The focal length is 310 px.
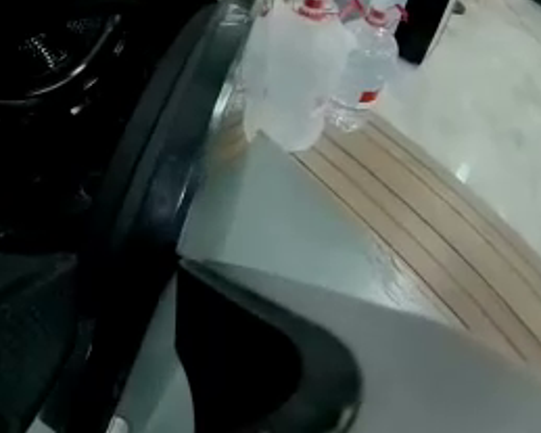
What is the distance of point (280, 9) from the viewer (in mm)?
787

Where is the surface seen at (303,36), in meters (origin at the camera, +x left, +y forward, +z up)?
(-0.119, 0.792, 0.458)

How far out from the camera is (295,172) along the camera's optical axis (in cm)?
105.9

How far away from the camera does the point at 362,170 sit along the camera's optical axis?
3.975ft

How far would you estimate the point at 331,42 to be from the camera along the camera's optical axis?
80.6cm

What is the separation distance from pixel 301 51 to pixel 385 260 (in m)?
0.631

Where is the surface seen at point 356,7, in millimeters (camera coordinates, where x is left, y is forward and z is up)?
(-350, 995, 670)

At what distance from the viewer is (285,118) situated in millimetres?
998

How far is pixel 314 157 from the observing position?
1163 millimetres

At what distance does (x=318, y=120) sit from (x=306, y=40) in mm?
302

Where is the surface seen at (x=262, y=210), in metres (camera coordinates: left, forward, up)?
(0.023, 0.937, 0.017)

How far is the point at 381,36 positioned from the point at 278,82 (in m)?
0.453

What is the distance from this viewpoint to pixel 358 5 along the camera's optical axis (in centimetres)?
97.9

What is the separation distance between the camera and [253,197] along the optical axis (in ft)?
3.104

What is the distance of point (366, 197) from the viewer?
3.785 feet

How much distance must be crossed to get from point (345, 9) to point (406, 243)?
729mm
